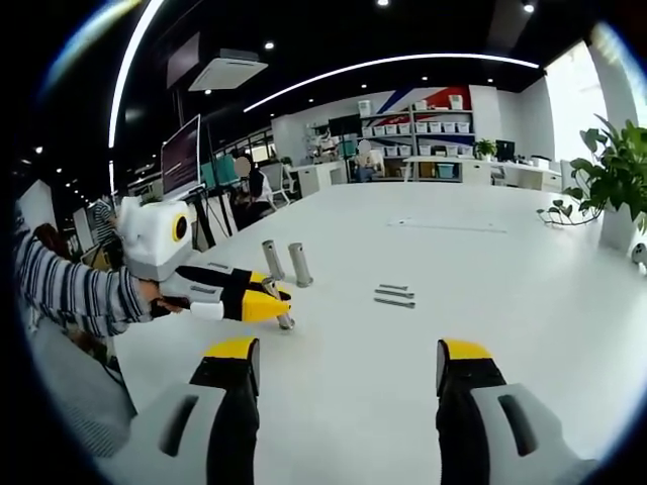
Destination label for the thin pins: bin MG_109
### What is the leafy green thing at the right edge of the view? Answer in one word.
Plant

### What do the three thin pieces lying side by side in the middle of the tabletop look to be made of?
Shiny metal

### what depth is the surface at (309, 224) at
0.58m from the camera.

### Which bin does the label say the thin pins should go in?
The thin pins should go in bin MG_109.

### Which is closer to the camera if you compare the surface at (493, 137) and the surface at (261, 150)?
The surface at (493, 137) is closest.

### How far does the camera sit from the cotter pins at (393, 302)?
Its depth is about 0.25m.

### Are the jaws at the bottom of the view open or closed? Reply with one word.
Open

